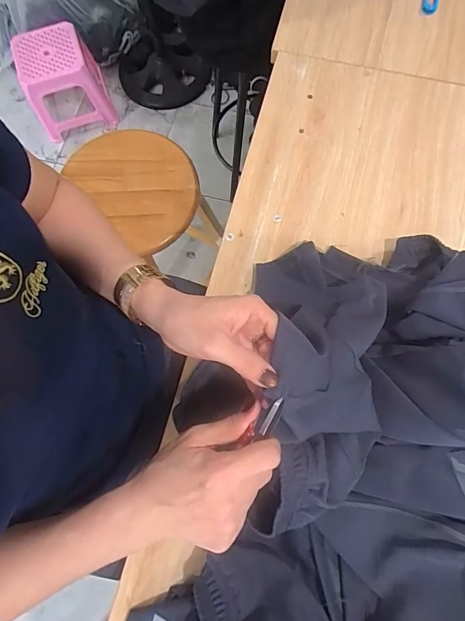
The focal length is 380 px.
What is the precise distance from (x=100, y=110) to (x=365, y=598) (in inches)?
59.81

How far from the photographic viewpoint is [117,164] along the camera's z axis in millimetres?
755

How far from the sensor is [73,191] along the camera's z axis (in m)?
0.38

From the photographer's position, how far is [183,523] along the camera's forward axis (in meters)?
0.29

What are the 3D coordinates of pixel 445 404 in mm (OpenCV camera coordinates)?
(209, 91, 369)

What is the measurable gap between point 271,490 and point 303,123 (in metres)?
0.52

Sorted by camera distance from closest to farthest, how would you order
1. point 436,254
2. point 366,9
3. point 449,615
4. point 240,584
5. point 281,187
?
point 449,615 < point 240,584 < point 436,254 < point 281,187 < point 366,9

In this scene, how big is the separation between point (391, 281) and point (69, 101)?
58.53 inches

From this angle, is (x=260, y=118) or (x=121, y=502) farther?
(x=260, y=118)

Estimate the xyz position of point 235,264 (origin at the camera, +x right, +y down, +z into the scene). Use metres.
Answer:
(0.005, -0.065, 0.531)

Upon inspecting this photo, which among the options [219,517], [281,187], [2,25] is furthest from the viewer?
[2,25]

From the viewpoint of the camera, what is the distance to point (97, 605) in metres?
1.12

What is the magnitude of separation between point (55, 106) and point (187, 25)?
0.94 m

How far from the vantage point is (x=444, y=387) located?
0.37 meters

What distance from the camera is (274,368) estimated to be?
0.30 meters

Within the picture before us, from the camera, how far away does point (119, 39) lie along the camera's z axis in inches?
55.61

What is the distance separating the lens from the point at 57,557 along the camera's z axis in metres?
0.30

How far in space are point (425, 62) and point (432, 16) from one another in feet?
0.36

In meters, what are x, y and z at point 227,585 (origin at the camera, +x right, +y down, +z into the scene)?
(-0.005, 0.278, 0.395)

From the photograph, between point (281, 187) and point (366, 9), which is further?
point (366, 9)

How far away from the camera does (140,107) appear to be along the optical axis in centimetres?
147.8

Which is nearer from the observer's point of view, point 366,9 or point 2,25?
point 366,9

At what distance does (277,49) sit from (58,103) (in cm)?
118.2
